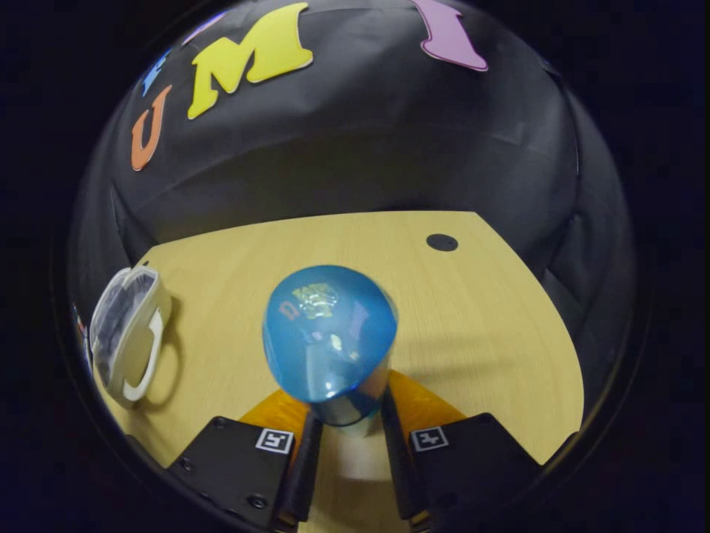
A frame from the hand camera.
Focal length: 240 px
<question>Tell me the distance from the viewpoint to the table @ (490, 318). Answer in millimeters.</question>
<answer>233</answer>
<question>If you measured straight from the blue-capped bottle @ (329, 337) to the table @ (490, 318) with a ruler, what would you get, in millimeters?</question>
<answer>241</answer>
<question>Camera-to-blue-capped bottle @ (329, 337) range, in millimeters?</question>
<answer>63</answer>
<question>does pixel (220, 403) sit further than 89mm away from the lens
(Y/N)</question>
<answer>Y.</answer>
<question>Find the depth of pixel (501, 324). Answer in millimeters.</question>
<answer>223</answer>
